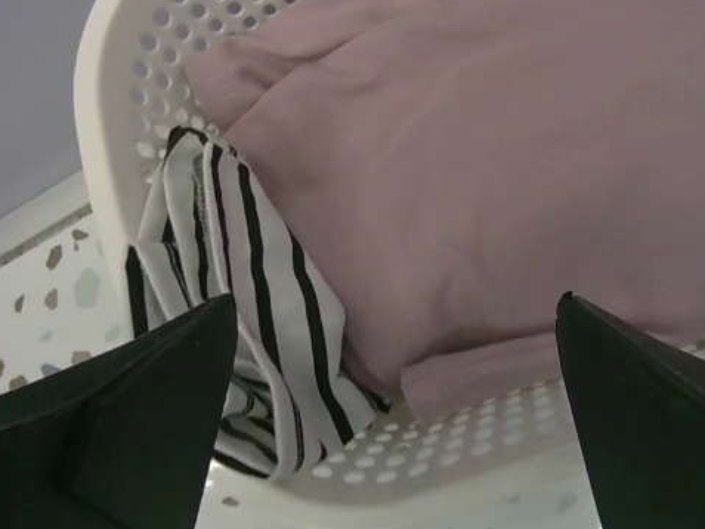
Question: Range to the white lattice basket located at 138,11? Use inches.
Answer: 9.0 inches

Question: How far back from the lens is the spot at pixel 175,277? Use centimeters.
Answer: 20.9 centimeters

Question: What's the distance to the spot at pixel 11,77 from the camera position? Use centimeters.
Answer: 25.8 centimeters

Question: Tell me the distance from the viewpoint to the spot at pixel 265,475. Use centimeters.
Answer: 19.0 centimeters

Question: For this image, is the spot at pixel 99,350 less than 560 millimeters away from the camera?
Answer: yes

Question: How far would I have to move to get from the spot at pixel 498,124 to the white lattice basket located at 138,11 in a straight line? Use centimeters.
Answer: 15.1 centimeters

